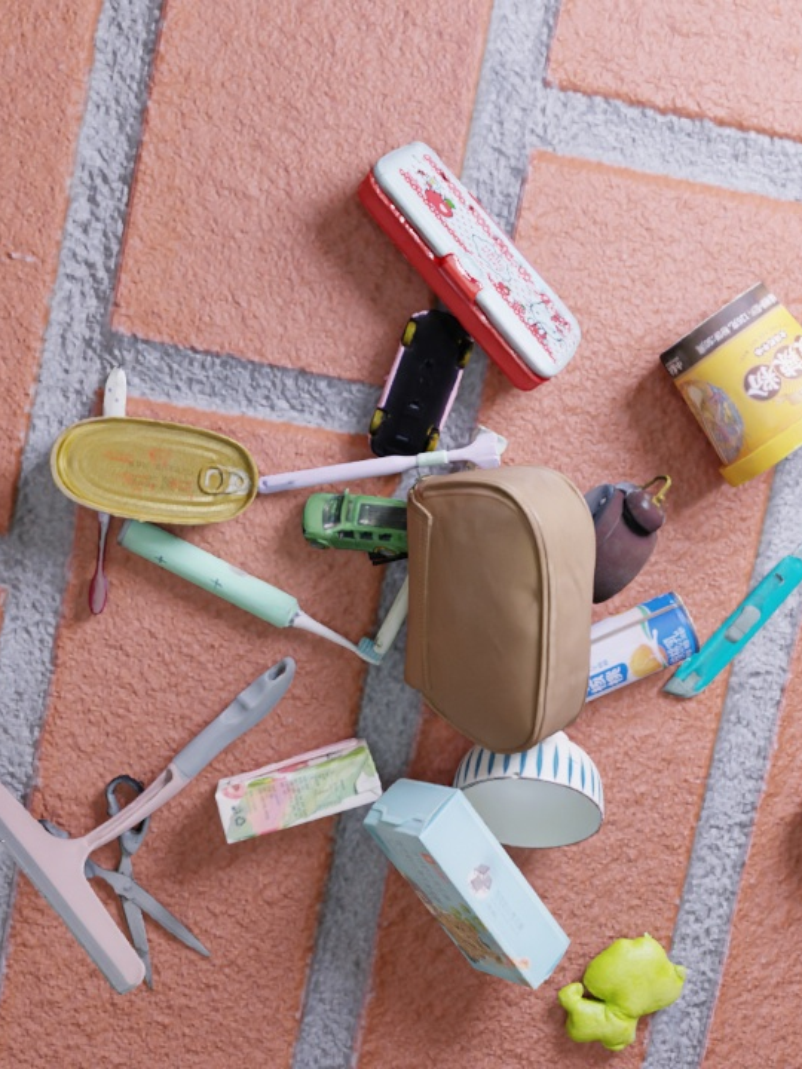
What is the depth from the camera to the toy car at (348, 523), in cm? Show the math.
Edges: (302, 519), (406, 532)
Physical span parallel to the image plane: about 8.0 cm
Apparent span = sqrt((406 - 302)^2 + (532 - 519)^2) = 105 px
Focal length: about 1360 px
Distance from the camera = focal length * physical span / apparent span = 1360 * 8.0 / 105 = 103.6 cm
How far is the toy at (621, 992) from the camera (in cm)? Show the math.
Edges: (571, 1039), (664, 950)
Physical span parallel to the image plane: about 10.4 cm
Apparent span = sqrt((664 - 571)^2 + (1039 - 950)^2) = 129 px
Distance from the camera = focal length * physical span / apparent span = 1360 * 10.4 / 129 = 109.6 cm
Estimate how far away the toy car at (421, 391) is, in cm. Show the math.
Edges: (446, 311), (392, 455)
Physical span parallel to the image plane: about 11.6 cm
Apparent span = sqrt((446 - 392)^2 + (455 - 311)^2) = 154 px
Distance from the camera = focal length * physical span / apparent span = 1360 * 11.6 / 154 = 102.4 cm
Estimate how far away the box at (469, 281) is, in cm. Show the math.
Edges: (379, 158), (560, 372)
Physical span parallel to the image plane: about 20.7 cm
Apparent span = sqrt((560 - 379)^2 + (372 - 158)^2) = 280 px
Distance from the camera = focal length * physical span / apparent span = 1360 * 20.7 / 280 = 100.5 cm
